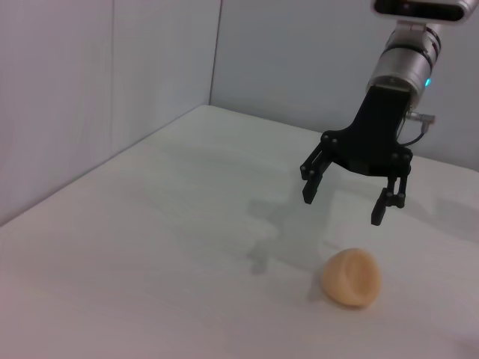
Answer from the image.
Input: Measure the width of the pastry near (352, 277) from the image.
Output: Approximately 0.057m
